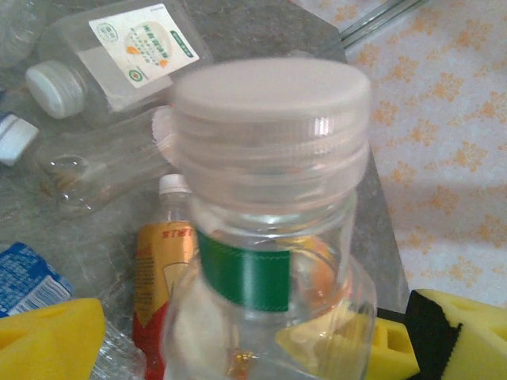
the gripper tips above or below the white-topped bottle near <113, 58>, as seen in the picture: below
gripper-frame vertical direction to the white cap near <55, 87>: up
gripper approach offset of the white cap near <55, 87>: 16.3 cm
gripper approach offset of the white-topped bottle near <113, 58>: 20.1 cm
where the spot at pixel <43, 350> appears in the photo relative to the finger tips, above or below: below
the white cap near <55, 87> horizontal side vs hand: left
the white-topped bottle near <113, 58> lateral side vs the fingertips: left
